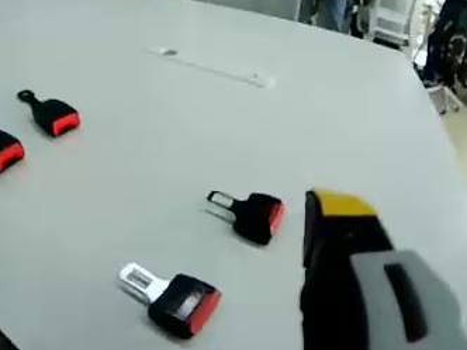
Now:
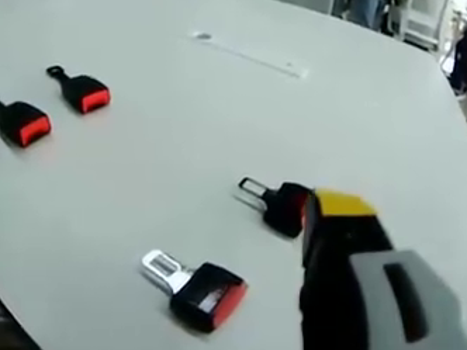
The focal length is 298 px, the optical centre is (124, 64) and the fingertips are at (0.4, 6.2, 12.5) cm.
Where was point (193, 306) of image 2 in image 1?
[169, 314]
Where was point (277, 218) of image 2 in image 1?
[247, 228]
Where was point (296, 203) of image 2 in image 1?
[264, 212]
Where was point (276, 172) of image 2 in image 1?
[246, 182]
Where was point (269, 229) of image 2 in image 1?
[240, 239]
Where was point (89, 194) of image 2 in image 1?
[63, 215]
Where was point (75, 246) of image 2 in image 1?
[53, 264]
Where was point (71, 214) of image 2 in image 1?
[47, 235]
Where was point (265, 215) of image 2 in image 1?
[234, 226]
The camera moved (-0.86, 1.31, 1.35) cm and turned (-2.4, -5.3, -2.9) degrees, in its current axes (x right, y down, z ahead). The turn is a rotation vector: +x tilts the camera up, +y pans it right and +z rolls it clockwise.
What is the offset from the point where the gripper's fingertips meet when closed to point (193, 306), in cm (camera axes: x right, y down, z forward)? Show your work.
Match in image 1: (169, 314)
Lens distortion: too large to triangulate
Depth ≈ 15.2 cm
Right of the camera ≈ 4.8 cm
Down from the camera ≈ 16.8 cm
Offset = (right, down, depth) − fingertips = (4.8, 16.8, 15.2) − (0.4, 6.2, 12.5) = (4.4, 10.6, 2.7) cm
If I closed now, would that point be between the fingertips? no
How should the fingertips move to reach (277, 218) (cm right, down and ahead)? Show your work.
Match in image 1: (247, 228)
Lens distortion: too large to triangulate
Depth ≈ 22.5 cm
Right of the camera ≈ 14.4 cm
Down from the camera ≈ 14.5 cm
Offset = (right, down, depth) − fingertips = (14.4, 14.5, 22.5) − (0.4, 6.2, 12.5) = (14.0, 8.3, 10.0) cm
If I closed now, would that point be between the fingertips? no
